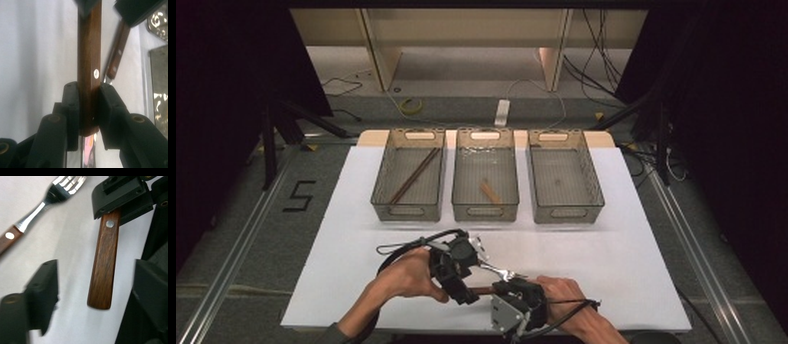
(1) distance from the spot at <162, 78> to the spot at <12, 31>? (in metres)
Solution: About 0.221 meters
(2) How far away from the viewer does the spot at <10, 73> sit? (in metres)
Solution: About 0.114 meters
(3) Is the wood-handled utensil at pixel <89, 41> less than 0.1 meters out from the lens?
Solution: Yes
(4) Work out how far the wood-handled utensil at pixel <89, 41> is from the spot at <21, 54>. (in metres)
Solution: About 0.071 meters
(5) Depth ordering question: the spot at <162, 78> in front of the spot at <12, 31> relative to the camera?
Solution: No
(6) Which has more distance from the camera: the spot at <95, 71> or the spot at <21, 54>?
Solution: The spot at <21, 54>
